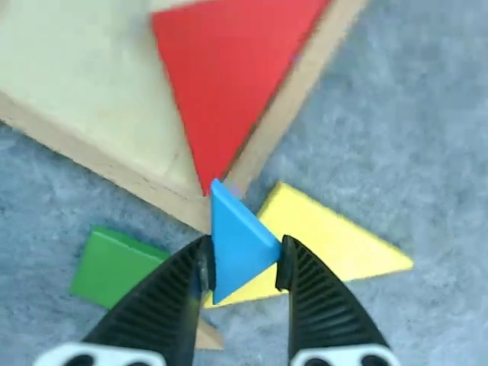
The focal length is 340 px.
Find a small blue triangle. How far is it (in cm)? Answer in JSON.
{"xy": [233, 221], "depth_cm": 11.3}
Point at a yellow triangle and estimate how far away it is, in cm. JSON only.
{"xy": [335, 236], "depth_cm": 14.1}
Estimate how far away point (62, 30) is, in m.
0.12
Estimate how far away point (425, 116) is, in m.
0.13
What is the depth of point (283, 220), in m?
0.14
